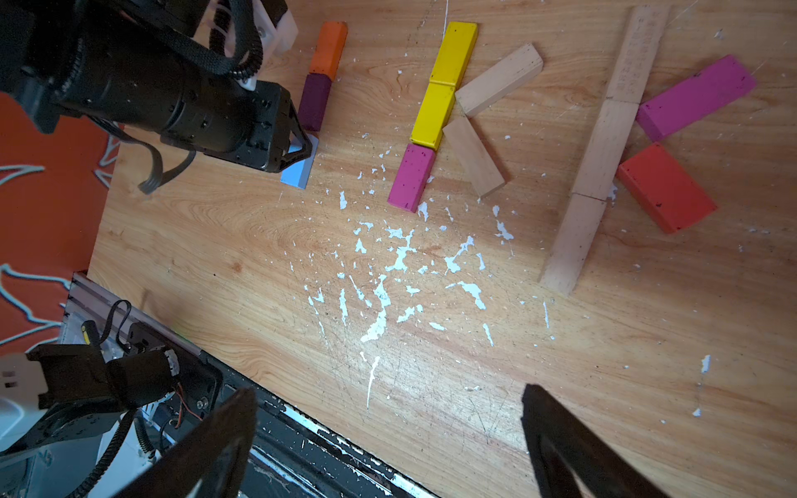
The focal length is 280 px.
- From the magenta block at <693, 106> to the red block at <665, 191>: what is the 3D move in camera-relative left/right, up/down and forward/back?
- 0.02m to the left, 0.06m down, 0.00m forward
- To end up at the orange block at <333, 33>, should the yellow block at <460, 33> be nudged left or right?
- left
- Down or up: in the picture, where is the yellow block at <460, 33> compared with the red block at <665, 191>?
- up
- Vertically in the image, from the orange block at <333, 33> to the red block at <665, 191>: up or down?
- down
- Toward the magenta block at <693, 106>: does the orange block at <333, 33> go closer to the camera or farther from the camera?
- closer
